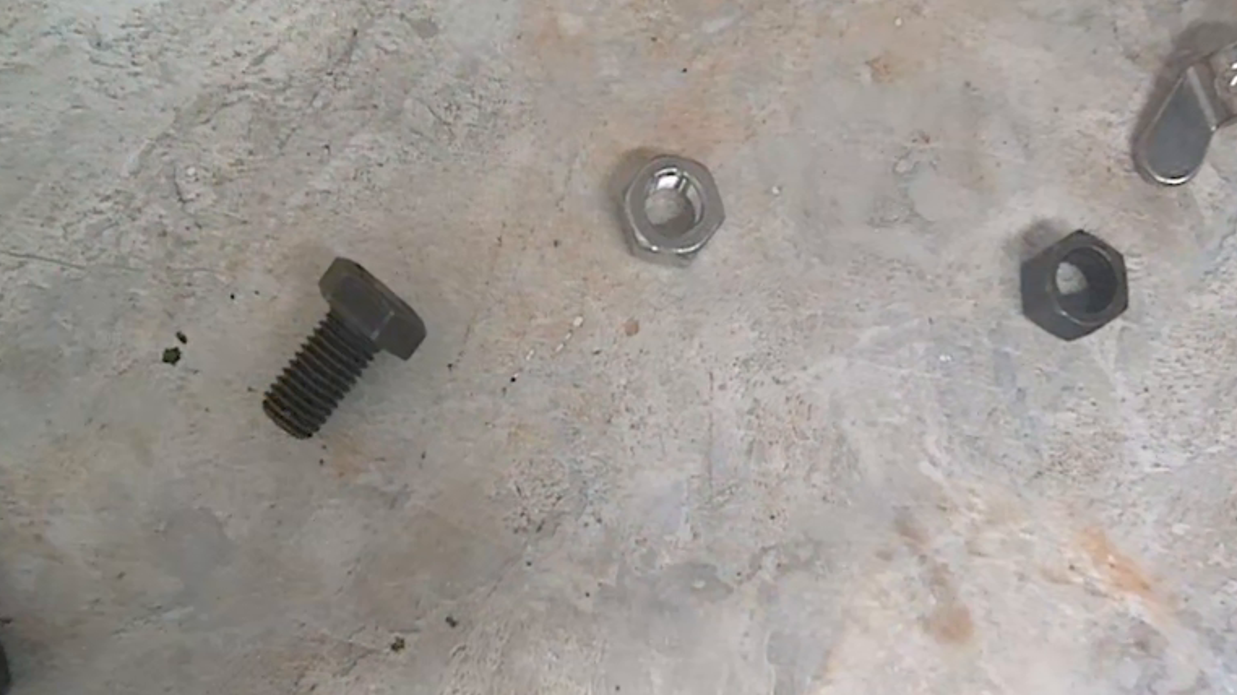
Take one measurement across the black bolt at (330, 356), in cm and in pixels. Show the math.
Actual size ≈ 3.5 cm
Endpoints: (275, 423), (388, 289)
Apparent size = sqrt((388 - 275)^2 + (423 - 289)^2) = 175 px
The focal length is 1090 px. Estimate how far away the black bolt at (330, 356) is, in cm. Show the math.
Depth = focal length * actual size / apparent size = 1090 * 3.5 / 175 = 21.8 cm
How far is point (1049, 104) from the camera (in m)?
0.272
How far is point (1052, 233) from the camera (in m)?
0.266
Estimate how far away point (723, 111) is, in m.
0.262
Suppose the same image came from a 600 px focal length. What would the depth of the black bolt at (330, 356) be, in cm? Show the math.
Depth = focal length * actual size / apparent size = 600 * 3.5 / 175 = 12.0 cm
